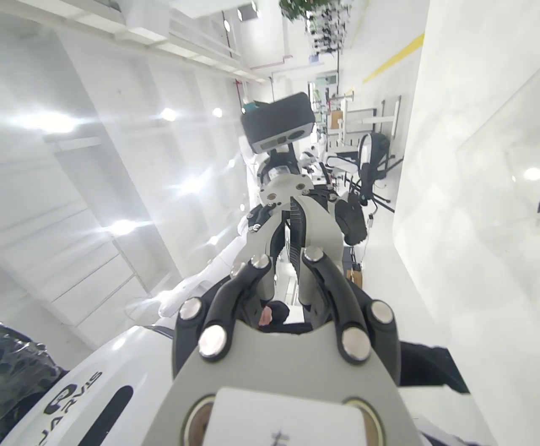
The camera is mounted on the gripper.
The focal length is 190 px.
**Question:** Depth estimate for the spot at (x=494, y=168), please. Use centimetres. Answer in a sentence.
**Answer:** The spot at (x=494, y=168) sits 20.1 cm from the camera.

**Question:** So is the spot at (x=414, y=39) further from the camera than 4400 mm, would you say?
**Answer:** nope

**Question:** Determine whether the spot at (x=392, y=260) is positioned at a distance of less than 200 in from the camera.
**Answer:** yep

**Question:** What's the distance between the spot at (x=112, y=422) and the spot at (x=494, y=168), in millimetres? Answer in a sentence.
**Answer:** Measured in 3D, the distance from the spot at (x=112, y=422) to the spot at (x=494, y=168) is 581 mm.

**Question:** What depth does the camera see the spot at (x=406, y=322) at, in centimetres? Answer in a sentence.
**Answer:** The spot at (x=406, y=322) appears at a camera distance of 203.9 cm.

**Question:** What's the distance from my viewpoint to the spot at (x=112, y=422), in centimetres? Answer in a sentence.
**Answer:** From where the picture was taken, the spot at (x=112, y=422) is about 25.8 cm away.

